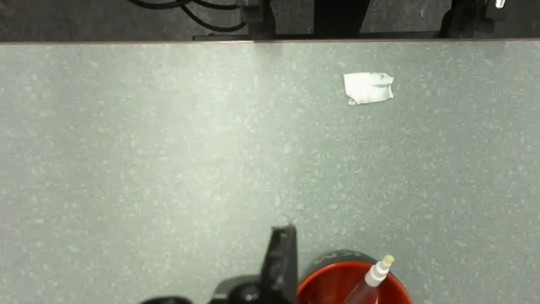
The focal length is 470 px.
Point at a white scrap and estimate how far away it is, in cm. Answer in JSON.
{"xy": [367, 85], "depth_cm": 39.2}
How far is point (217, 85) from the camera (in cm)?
39.0
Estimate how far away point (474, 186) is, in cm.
40.0
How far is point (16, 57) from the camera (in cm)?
38.3
